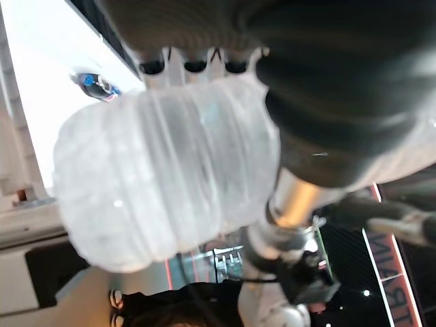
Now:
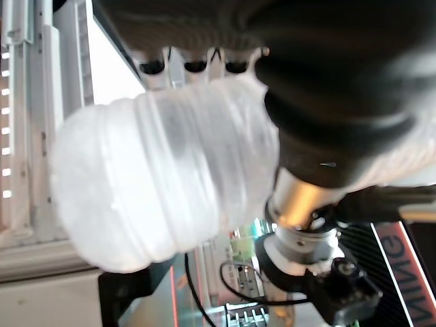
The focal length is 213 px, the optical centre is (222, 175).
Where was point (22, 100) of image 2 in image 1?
out of view
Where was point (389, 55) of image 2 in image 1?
on the gripper
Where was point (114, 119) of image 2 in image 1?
moved
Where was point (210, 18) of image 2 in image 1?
on the gripper
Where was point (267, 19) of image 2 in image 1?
on the gripper
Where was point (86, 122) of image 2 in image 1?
moved
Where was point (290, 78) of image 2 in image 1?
on the gripper
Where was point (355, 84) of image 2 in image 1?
on the gripper
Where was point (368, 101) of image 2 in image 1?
on the gripper
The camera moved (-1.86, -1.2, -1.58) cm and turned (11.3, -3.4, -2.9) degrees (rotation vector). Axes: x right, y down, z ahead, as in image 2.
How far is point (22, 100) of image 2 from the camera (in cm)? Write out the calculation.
Match in image 1: out of view, so can't triangulate
Depth by eye ≈ 28.3 cm
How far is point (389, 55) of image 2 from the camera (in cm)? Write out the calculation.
Match in image 1: it moves with the camera, so can't triangulate
Depth by eye ≈ 4.1 cm
